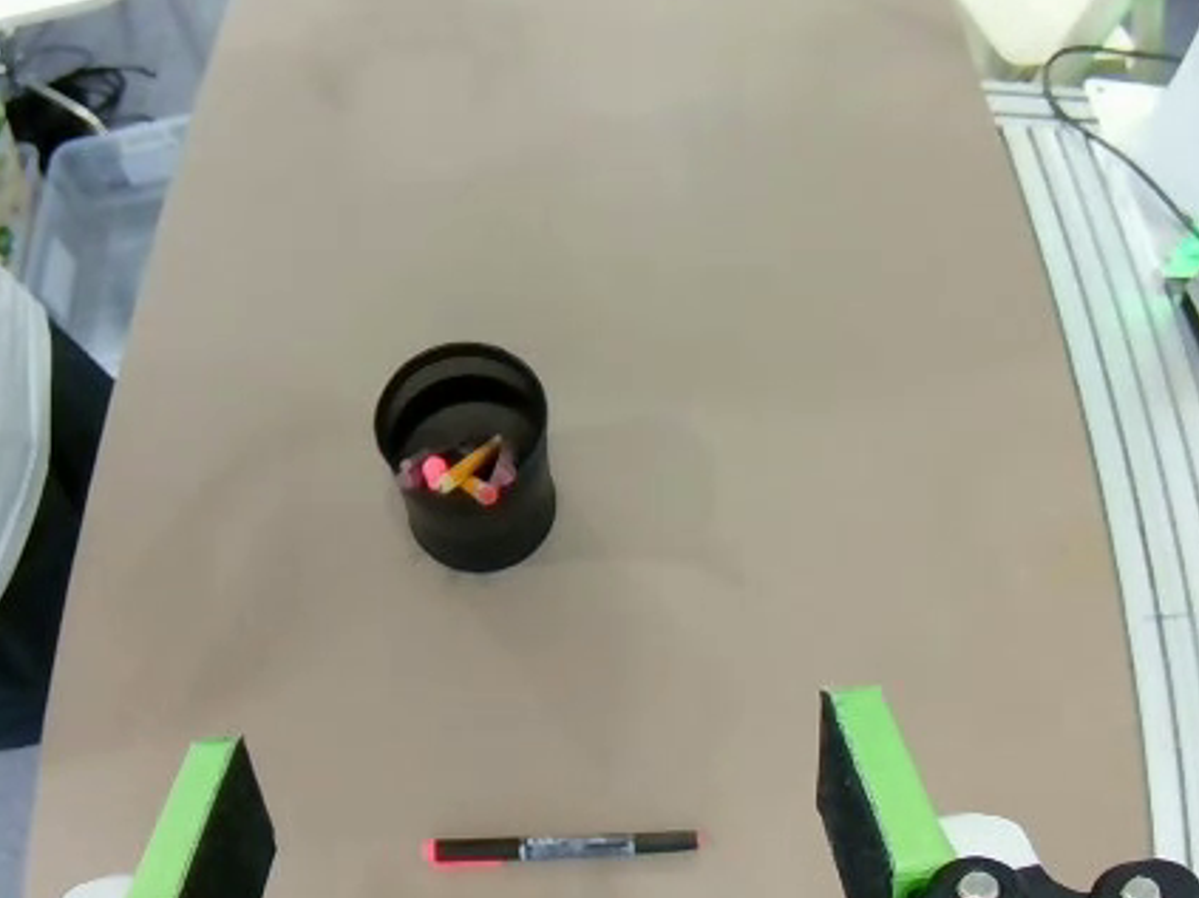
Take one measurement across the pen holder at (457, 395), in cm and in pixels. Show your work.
Actual span ≈ 11.9 cm
Edge pixels: (453, 344), (474, 569)
Span in the image = sqrt((474 - 453)^2 + (569 - 344)^2) = 226 px
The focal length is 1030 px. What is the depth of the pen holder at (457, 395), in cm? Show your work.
Depth = focal length * actual span / span in the image = 1030 * 11.9 / 226 = 54.2 cm
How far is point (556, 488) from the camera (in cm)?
57.0
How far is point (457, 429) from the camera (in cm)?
52.9
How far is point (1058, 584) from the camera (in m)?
0.520
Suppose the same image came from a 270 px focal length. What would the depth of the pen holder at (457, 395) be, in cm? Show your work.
Depth = focal length * actual span / span in the image = 270 * 11.9 / 226 = 14.2 cm
